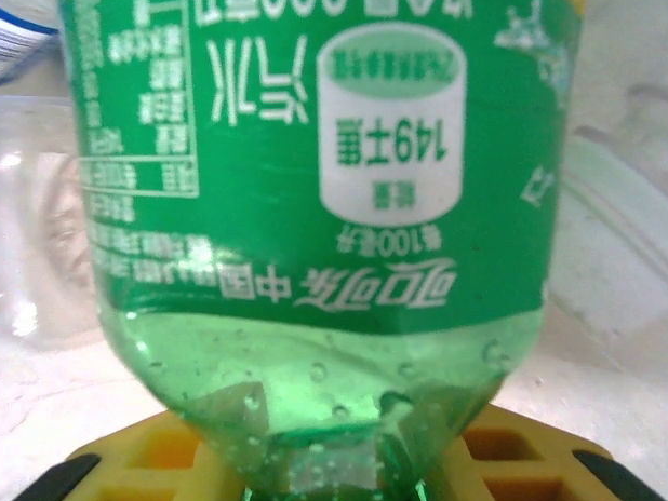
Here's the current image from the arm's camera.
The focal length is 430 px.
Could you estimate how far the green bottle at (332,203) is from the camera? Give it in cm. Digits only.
5.1

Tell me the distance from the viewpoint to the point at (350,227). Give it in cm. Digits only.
5.2

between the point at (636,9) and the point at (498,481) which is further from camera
point at (636,9)

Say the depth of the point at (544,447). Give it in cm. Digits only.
6.3

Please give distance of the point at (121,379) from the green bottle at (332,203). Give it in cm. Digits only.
15.1

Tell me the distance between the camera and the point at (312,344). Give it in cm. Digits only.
5.5

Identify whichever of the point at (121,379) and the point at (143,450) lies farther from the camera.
point at (121,379)

